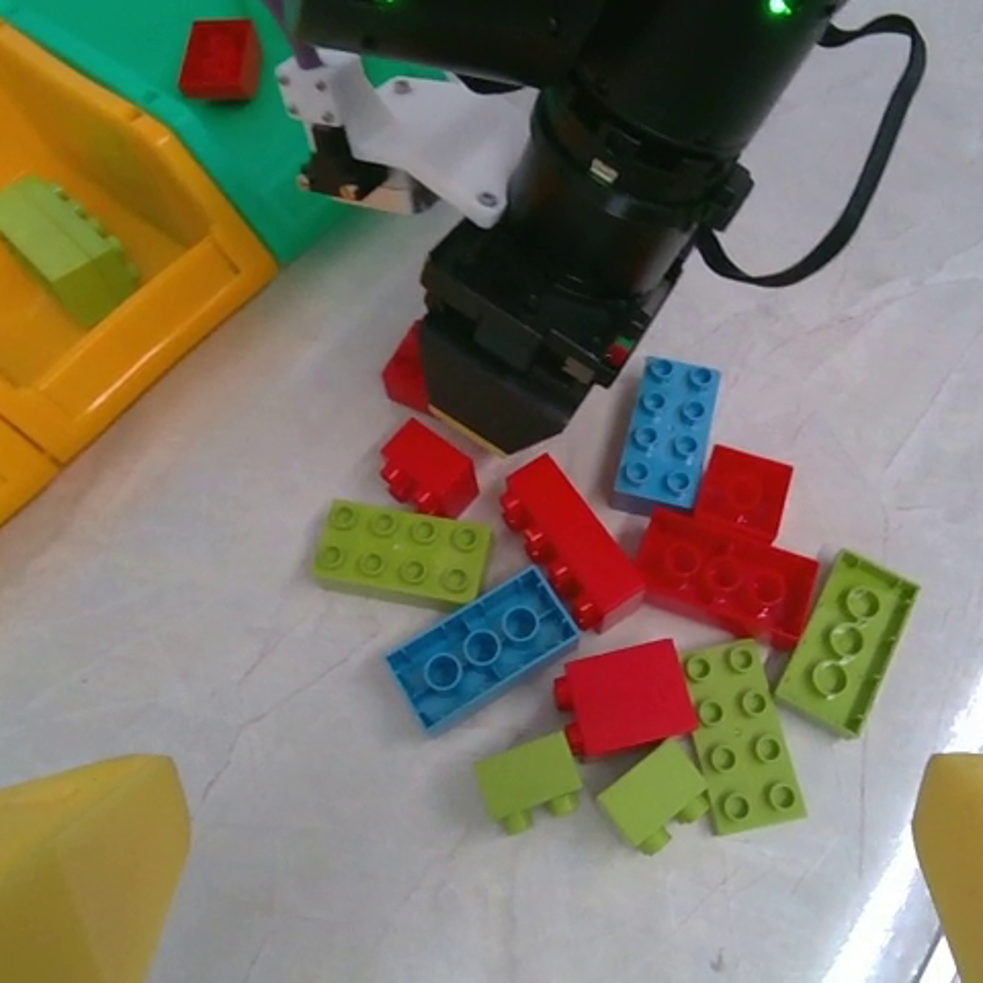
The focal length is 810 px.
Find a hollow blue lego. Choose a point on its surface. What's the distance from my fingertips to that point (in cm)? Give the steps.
Where the fingertips would meet: pixel (550, 798), depth ~ 9.3 cm
Hollow blue lego: pixel (517, 629), depth ~ 29.3 cm
Forward = object depth - fingertip depth = 29.3 - 9.3 = 20.0 cm
Right of the fingertips ~ -1.0 cm
Down from the fingertips ~ 1.4 cm
Distance = sqrt(forward**2 + right**2 + down**2) = sqrt(20.0**2 + (-1.0)**2 + 1.4**2) = 20.1 cm
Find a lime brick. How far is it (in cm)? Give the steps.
Pixel: (838, 664)
Edges: (810, 626), (890, 663)
Size in pixels = sqrt((890 - 810)**2 + (663 - 626)**2) = 88 px
Physical size ~ 3.1 cm
Distance = focal length * physical size / size in pixels = 810 * 3.1 / 88 = 28.5 cm
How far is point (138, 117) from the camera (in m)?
0.318
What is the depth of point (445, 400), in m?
0.290
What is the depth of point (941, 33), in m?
0.436
